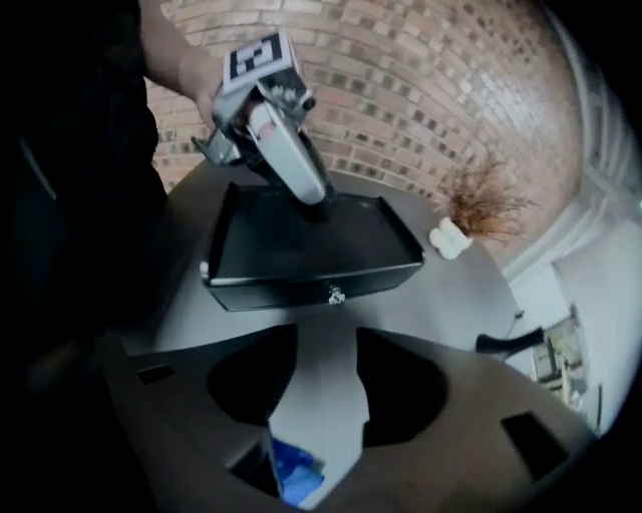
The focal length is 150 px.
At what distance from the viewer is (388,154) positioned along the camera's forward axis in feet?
1.760

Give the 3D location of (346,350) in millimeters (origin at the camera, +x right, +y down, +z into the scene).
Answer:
(30, 117, 164)

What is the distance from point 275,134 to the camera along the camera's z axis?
9.8 centimetres

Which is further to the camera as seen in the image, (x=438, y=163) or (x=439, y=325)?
(x=438, y=163)

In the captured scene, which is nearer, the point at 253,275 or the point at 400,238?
the point at 253,275

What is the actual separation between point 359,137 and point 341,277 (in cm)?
59.1

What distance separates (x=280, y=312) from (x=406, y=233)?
0.199m

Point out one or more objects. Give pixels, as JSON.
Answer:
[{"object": "blue cloth", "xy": [289, 474]}]

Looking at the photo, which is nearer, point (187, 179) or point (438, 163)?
point (187, 179)

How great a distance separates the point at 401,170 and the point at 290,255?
712mm

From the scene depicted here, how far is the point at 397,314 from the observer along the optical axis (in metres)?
0.210

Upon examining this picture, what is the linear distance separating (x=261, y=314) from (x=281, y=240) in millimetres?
92

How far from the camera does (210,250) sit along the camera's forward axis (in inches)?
4.32

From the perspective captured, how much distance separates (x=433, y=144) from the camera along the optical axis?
1.581 ft

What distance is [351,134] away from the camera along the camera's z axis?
47.6cm

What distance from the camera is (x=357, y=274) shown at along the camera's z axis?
0.148m

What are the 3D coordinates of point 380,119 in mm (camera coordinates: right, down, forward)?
(218, -493, 427)

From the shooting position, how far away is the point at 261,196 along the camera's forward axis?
18.1 cm
